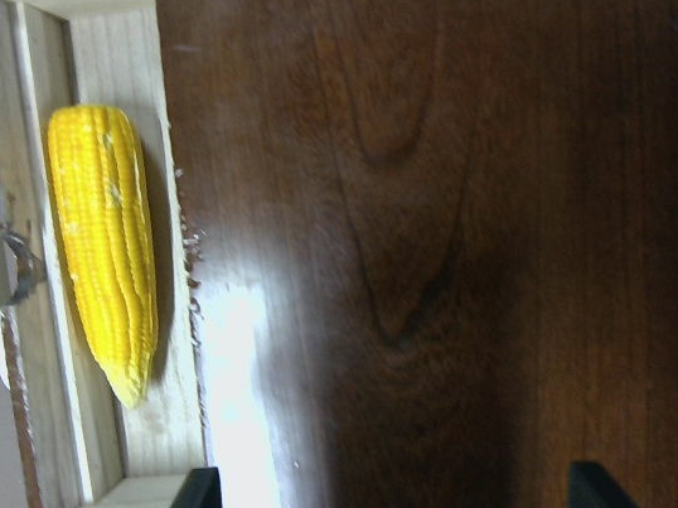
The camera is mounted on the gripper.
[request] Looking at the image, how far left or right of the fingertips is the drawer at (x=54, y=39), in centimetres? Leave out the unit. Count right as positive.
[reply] -19.6
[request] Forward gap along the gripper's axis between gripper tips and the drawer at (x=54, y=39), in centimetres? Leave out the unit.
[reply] 22.6
